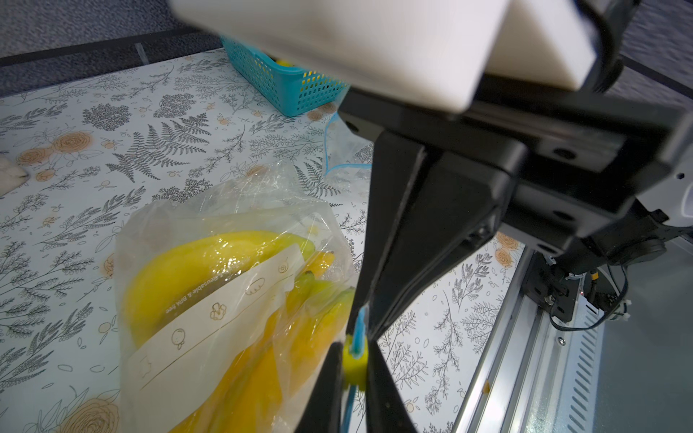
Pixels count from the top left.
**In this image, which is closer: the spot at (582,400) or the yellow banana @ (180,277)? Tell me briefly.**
The yellow banana @ (180,277), by the look of it.

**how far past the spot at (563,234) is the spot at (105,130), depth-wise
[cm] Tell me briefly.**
Roughly 26.1 centimetres.

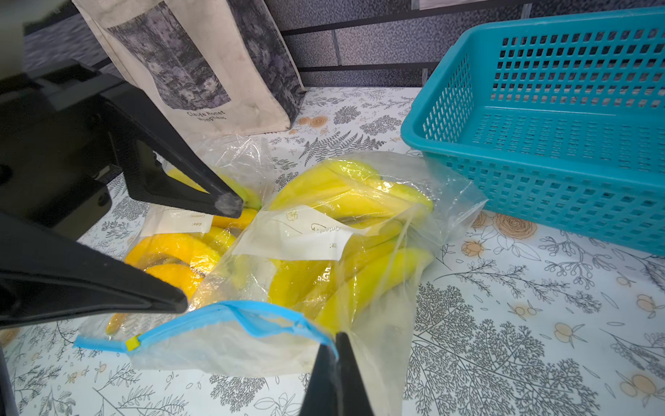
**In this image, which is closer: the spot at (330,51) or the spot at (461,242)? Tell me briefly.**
The spot at (461,242), by the look of it.

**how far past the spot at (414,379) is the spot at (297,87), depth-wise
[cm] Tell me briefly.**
Roughly 37.9 centimetres.

